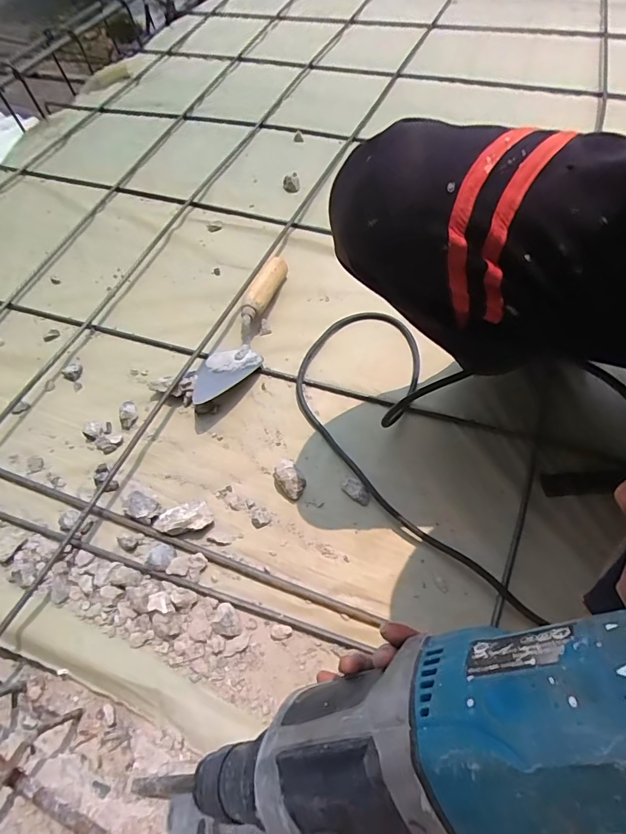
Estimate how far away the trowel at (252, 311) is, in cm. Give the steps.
Edges: (286, 262), (196, 407)
True size ~ 23.4 cm
Size in pixels = sqrt((286 - 196)**2 + (407 - 262)**2) = 171 px
Focal length ~ 450 px
Depth = focal length * true size / size in pixels = 450 * 23.4 / 171 = 61.6 cm
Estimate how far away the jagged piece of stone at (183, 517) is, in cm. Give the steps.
Edges: (152, 526), (212, 514)
True size ~ 6.8 cm
Size in pixels = sqrt((212 - 152)**2 + (526 - 514)**2) = 61 px
Depth = focal length * true size / size in pixels = 450 * 6.8 / 61 = 50.2 cm
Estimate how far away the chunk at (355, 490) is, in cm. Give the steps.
Edges: (344, 479), (369, 503)
True size ~ 3.9 cm
Size in pixels = sqrt((369 - 344)**2 + (503 - 479)**2) = 35 px
Depth = focal length * true size / size in pixels = 450 * 3.9 / 35 = 50.1 cm
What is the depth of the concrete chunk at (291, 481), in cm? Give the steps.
Edges: (276, 466), (301, 497)
True size ~ 4.6 cm
Size in pixels = sqrt((301 - 276)**2 + (497 - 466)**2) = 40 px
Depth = focal length * true size / size in pixels = 450 * 4.6 / 40 = 51.8 cm
